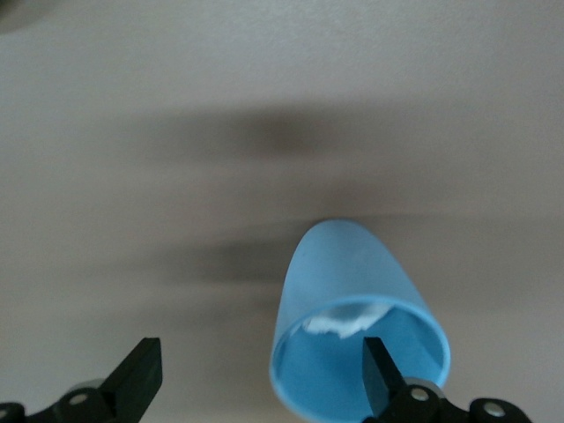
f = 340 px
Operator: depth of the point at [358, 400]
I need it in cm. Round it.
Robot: 18
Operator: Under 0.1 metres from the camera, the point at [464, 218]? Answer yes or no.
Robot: No.
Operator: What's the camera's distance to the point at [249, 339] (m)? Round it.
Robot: 0.27
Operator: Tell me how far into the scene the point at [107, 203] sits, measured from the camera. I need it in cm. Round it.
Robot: 23
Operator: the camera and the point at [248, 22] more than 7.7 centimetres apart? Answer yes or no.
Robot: Yes.
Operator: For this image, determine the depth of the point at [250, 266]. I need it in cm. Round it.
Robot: 25
